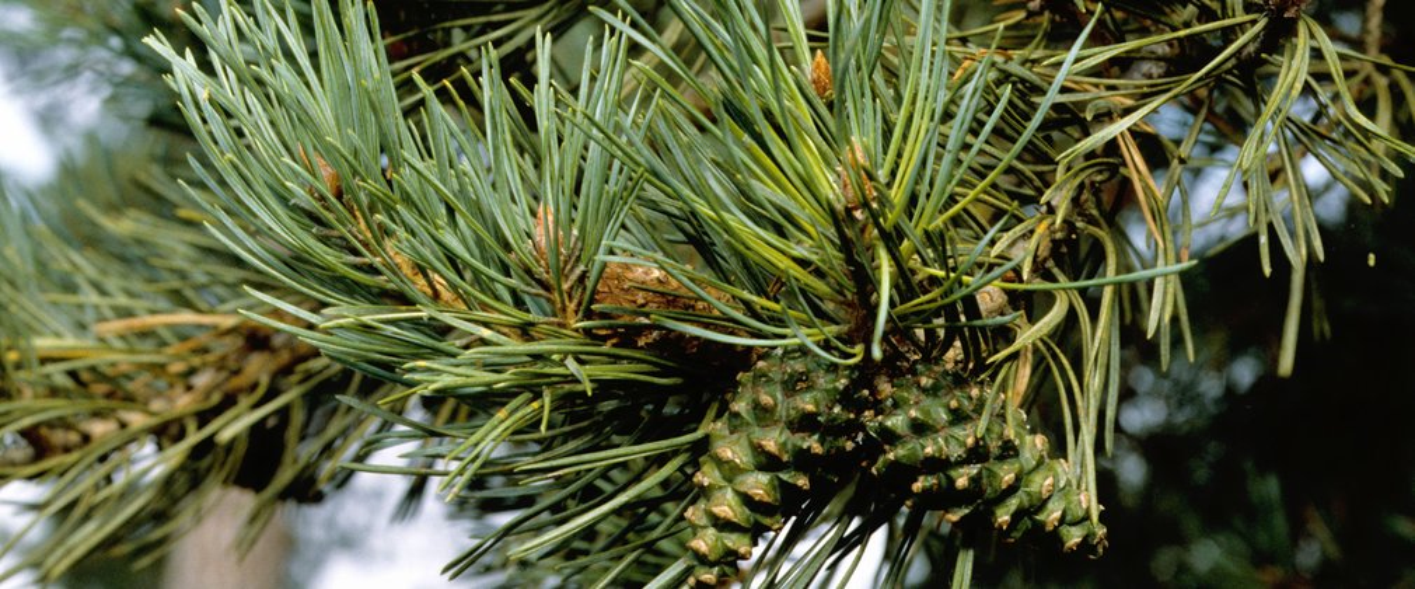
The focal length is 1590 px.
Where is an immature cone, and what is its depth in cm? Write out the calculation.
Position in the image: (978, 460)
Edges: (879, 387), (1103, 537)
Span in the image = √((1103 - 879)² + (537 - 387)²) = 270 px
Actual span ≈ 4.3 cm
Depth = focal length × actual span / span in the image = 1590 × 4.3 / 270 = 25.3 cm
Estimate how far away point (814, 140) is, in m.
0.241
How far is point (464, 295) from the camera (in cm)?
26.7
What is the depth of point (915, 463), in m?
0.249
